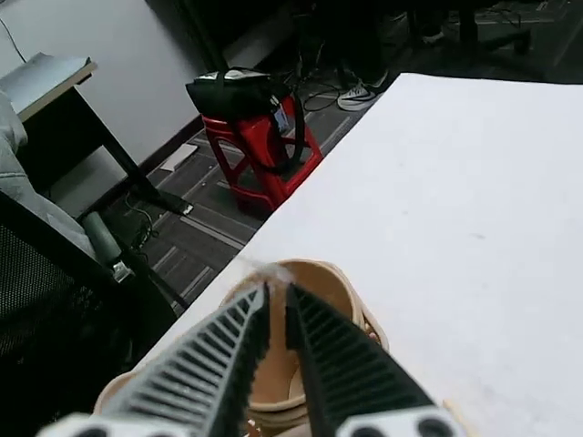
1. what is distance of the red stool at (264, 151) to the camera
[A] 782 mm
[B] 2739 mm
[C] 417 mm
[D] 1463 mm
[D]
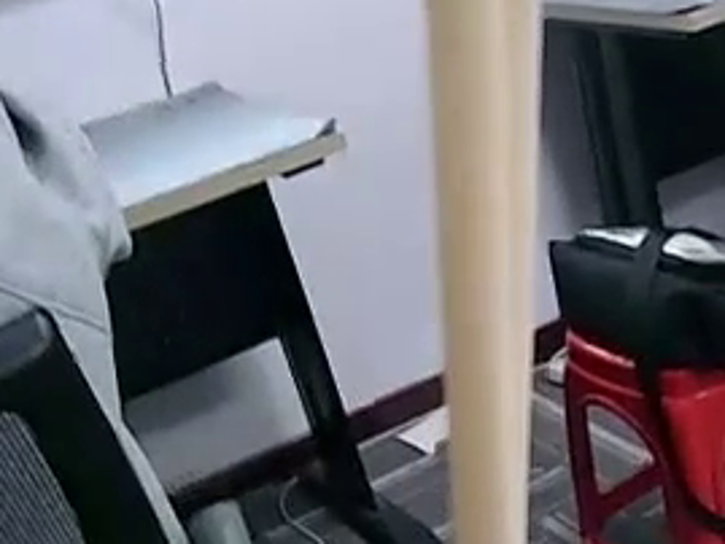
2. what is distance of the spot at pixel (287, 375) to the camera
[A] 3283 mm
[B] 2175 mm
[B]
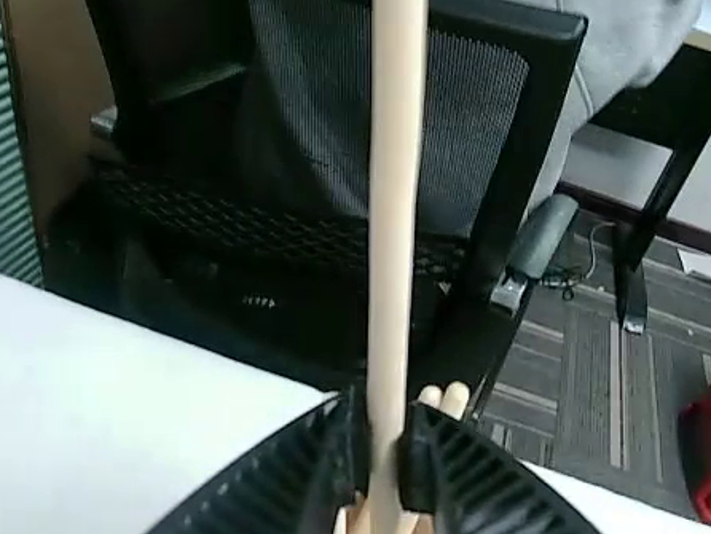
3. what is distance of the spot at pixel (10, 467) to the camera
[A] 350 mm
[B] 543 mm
[A]
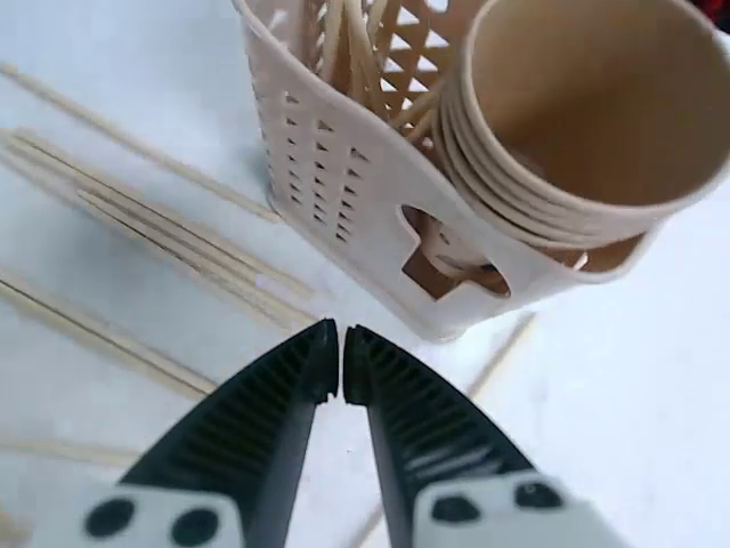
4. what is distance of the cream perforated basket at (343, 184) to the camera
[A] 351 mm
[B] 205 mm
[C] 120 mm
[B]
